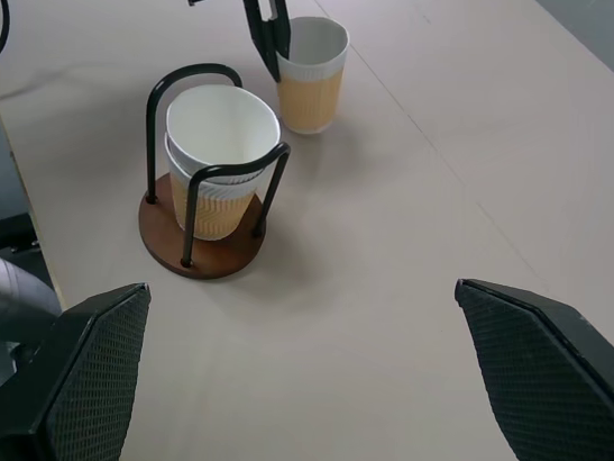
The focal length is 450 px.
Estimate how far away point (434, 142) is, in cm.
49.0
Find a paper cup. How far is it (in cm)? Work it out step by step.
Pixel: (312, 71)
Endpoints: (297, 131), (319, 16)
Size in pixels = sqrt((319 - 297)^2 + (131 - 16)^2) = 117 px
Real size: about 10.2 cm
Depth = focal length * real size / size in pixels = 450 * 10.2 / 117 = 39.2 cm
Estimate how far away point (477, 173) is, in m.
0.481
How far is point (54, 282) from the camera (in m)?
0.329
